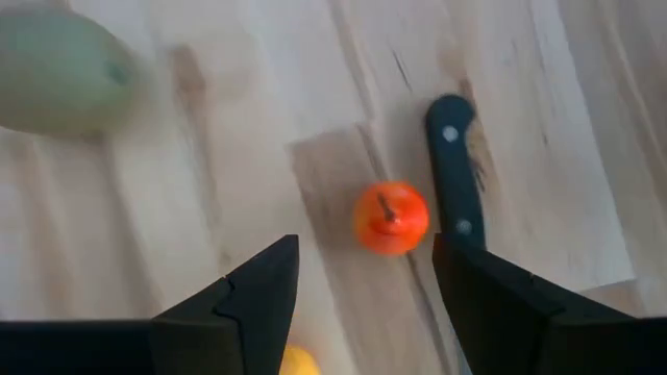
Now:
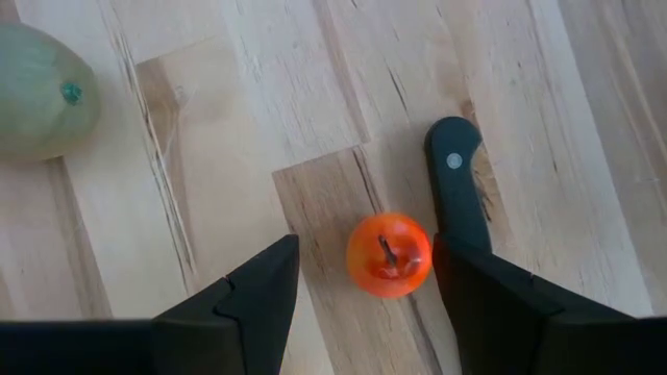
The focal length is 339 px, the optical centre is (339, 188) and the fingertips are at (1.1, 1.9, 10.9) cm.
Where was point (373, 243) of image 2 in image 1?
[376, 204]
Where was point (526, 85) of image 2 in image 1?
[520, 65]
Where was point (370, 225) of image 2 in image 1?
[373, 189]
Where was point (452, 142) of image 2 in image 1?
[449, 117]
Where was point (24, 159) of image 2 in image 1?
[76, 132]
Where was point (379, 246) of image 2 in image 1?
[381, 206]
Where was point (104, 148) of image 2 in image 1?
[141, 123]
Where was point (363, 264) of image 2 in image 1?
[367, 224]
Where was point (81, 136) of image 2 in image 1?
[121, 113]
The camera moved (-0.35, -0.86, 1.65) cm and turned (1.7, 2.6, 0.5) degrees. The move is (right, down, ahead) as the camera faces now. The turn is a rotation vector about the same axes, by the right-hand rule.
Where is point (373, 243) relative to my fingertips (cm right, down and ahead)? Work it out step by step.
Match in image 1: (376, 204)
Lens distortion: small
Without the rotation = (376, 204) rotated by (-1.7, -2.6, -0.5) degrees = (361, 214)
Parallax in y = 214 − 243 = -29 px
Pixels from centre = 214 − 188 = 26 px
Depth = (focal length × move down − pixels from centre × move ahead) / parallax = (339 × (-0.86) − 26 × 1.65) / (-29) = (-291.54 − 42.9) / (-29) = -334.44 / (-29) = 11.5 cm
Right of the camera = (x − centre x) × depth / focal length = (373 − 339) × 11.5 / 339 = 1.2 cm
Down from the camera = (y − centre y) × depth / focal length = (243 − 188) × 11.5 / 339 = 1.9 cm
Offset = (right, down, depth) − fingertips = (1.2, 1.9, 11.5) − (1.1, 1.9, 10.9) = (0.1, 0.0, 0.6) cm
Between the fingers? maybe
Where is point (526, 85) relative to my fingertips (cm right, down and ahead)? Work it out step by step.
Match in image 1: (520, 65)
Lens distortion: small
Without the rotation = (520, 65) rotated by (-1.7, -2.6, -0.5) degrees = (498, 77)
Parallax in x = 498 − 526 = -28 px
Pixels from centre = 498 − 339 = 159 px
Depth = (focal length × move right − pixels from centre × move ahead) / parallax = (339 × (-0.35) − 159 × 1.65) / (-28) = (-118.65 − 262.35) / (-28) = -381 / (-28) = 13.6 cm
Right of the camera = (x − centre x) × depth / focal length = (526 − 339) × 13.6 / 339 = 7.5 cm
Down from the camera = (y − centre y) × depth / focal length = (85 − 188) × 13.6 / 339 = -4.1 cm
Offset = (right, down, depth) − fingertips = (7.5, -4.1, 13.6) − (1.1, 1.9, 10.9) = (6.4, -6.0, 2.7) cm
Between the fingers? no
